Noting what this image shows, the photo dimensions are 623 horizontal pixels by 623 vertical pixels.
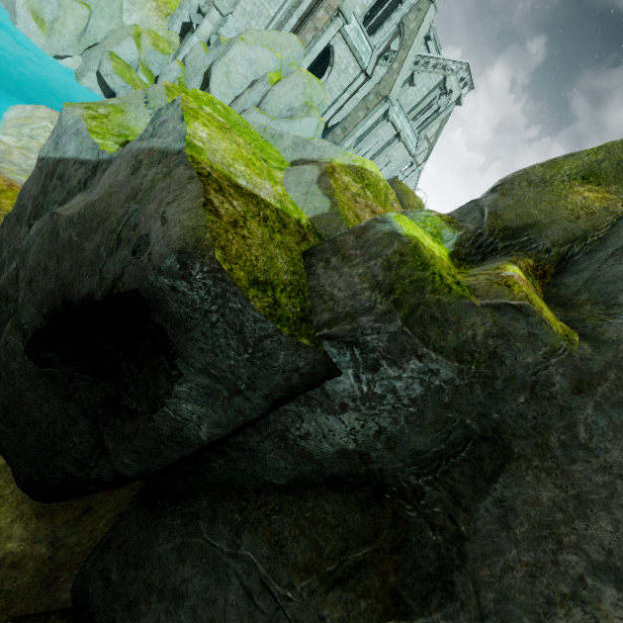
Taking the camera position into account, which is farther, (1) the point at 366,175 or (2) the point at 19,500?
(1) the point at 366,175

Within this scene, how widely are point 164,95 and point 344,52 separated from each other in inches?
1025

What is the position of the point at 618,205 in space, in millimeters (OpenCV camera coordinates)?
(2347, -811, 2429)

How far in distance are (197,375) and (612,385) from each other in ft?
7.24

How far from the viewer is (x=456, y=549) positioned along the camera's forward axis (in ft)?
5.95

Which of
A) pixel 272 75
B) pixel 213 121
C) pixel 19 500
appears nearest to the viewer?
pixel 213 121

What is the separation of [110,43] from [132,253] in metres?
25.0

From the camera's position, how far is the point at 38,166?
12.4 feet

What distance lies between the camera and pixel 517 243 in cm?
241

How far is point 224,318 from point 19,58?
25.4m

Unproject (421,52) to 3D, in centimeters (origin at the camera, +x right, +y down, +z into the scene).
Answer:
(935, -2193, 2691)

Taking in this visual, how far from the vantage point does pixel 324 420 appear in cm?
213

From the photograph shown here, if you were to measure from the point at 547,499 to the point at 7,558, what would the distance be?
5.43m

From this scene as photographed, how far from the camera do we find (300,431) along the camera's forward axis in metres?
2.22

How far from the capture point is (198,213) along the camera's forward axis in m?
1.53

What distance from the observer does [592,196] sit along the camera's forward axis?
8.27 ft

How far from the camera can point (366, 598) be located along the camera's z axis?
1.93m

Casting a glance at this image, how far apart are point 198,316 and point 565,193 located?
9.56 feet

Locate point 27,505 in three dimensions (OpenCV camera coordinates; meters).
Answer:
(-3.55, 2.43, 3.94)

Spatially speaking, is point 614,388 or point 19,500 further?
point 19,500

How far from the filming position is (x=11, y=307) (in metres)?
3.37

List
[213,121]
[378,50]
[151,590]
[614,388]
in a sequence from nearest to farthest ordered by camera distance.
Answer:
[614,388] < [213,121] < [151,590] < [378,50]

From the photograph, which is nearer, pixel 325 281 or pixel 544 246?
pixel 325 281
